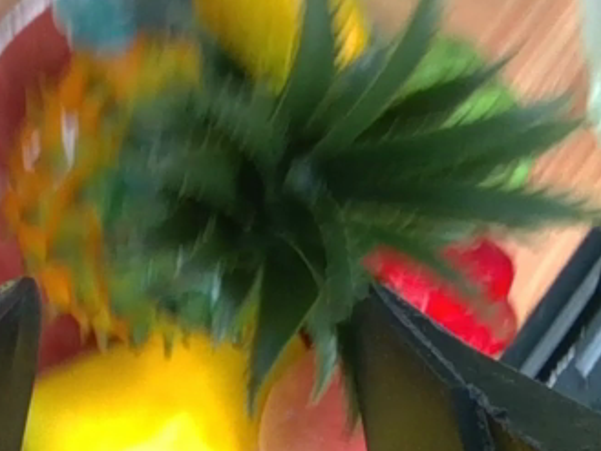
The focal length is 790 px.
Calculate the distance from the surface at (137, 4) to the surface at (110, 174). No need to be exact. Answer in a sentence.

The vector from the surface at (137, 4) to the surface at (110, 174) has a length of 12 centimeters.

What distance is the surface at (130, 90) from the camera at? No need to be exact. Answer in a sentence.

The camera sees the surface at (130, 90) at a depth of 21 centimeters.

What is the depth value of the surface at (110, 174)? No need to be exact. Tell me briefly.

The surface at (110, 174) sits 20 centimeters from the camera.

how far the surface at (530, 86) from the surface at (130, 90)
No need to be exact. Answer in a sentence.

The surface at (130, 90) lies at a distance from the surface at (530, 86) of about 28 centimeters.

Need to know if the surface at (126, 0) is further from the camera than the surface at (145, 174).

yes

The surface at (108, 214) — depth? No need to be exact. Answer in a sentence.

The range from the camera to the surface at (108, 214) is 20 centimeters.

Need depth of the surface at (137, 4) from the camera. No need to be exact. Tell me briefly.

The depth of the surface at (137, 4) is 29 centimeters.

